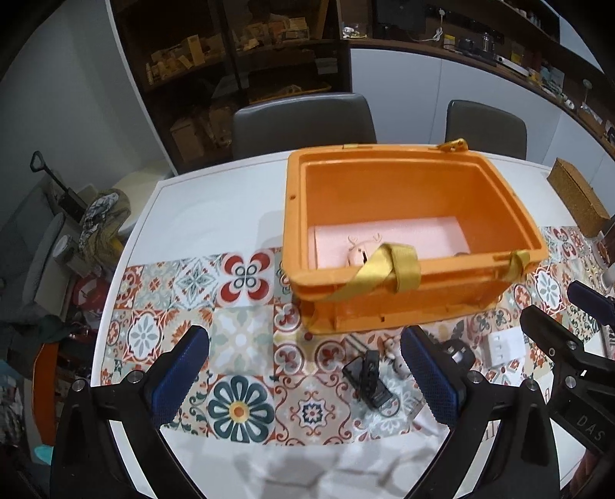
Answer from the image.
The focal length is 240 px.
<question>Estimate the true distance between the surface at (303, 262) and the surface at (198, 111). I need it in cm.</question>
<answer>109.4 cm</answer>
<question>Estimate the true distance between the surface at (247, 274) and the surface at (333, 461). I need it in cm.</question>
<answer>29.3 cm</answer>
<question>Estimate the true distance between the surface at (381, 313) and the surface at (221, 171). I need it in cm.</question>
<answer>49.4 cm</answer>
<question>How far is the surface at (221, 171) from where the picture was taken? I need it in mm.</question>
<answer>Around 537 mm.</answer>
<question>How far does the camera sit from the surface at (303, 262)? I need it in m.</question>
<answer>I'd say 0.191 m.</answer>
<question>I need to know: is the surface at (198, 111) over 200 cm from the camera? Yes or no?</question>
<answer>no</answer>
